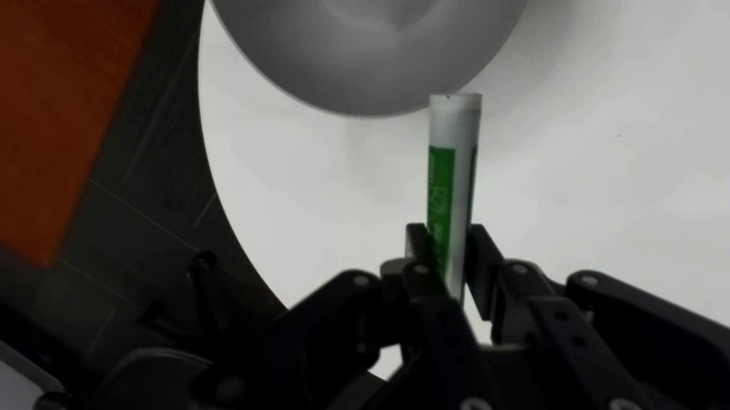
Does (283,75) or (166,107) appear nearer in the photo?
(283,75)

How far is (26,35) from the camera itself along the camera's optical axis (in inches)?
44.50

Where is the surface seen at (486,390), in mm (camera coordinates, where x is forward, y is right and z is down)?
(73, 21, 32)

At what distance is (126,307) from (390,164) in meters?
1.69

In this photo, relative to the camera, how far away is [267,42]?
25.2cm

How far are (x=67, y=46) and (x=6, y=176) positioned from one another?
0.59 metres

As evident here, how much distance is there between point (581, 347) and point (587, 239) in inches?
11.34

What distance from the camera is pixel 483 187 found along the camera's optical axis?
1.098ft

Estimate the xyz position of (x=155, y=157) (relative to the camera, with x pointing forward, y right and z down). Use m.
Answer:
(1.261, -0.637, -0.149)

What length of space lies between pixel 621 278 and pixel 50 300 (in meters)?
2.05

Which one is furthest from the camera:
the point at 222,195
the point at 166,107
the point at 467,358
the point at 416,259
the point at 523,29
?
the point at 166,107

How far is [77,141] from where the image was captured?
1.28 meters

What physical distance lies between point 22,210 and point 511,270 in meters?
1.84

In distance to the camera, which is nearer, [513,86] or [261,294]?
[513,86]

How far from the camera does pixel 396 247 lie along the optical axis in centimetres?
38.1

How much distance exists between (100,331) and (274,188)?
1821 millimetres

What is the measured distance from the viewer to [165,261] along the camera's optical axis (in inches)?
58.41

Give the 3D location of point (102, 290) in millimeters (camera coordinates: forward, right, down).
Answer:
(1623, -1024, 323)

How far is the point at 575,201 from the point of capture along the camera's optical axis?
32.7 cm

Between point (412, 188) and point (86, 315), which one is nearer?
point (412, 188)

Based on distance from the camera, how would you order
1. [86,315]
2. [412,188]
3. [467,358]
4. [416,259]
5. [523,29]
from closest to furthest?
[467,358], [416,259], [523,29], [412,188], [86,315]

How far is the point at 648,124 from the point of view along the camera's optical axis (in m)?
0.29

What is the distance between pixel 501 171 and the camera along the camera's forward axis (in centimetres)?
32.5
